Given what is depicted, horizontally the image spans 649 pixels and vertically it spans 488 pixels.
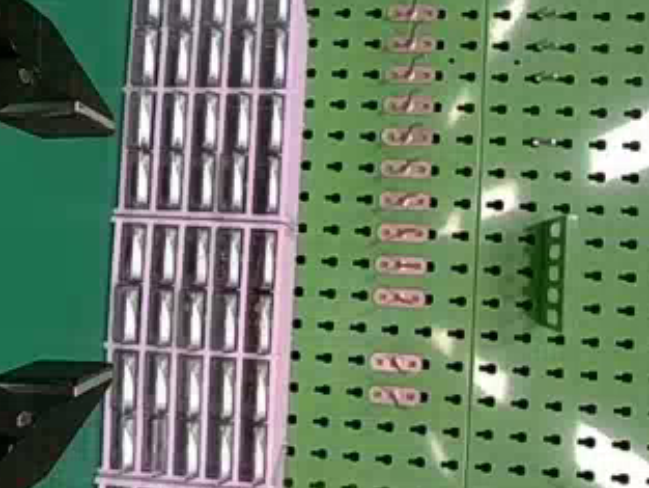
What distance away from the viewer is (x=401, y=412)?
0.685 m

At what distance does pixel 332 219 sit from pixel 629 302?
1.511 ft

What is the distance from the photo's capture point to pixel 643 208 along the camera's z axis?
26.91 inches

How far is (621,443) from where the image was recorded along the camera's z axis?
678mm

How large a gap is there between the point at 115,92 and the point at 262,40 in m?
0.197

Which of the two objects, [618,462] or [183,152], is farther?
[618,462]

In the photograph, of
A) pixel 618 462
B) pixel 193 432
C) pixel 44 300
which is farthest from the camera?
pixel 618 462

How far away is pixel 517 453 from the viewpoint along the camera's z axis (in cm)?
67.3

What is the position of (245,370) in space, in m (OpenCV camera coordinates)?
(-0.098, 0.157, 0.550)

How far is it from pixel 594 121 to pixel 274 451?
66.9 centimetres

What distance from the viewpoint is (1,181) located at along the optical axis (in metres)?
0.374

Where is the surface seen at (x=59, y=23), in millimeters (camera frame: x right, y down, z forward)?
(-269, -223, 442)

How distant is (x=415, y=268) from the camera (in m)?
0.695

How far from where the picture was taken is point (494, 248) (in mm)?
691

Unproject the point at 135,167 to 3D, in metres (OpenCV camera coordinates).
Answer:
(-0.241, -0.098, 0.563)

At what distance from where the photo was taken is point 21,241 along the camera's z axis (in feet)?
1.322

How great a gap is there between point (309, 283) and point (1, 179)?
1.420 ft

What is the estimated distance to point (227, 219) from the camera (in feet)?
1.820

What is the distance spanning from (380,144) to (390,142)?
16 millimetres

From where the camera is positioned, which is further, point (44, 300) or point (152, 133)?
point (152, 133)

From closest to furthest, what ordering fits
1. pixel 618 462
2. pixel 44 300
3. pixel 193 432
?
pixel 44 300
pixel 193 432
pixel 618 462

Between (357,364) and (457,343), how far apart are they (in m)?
0.155
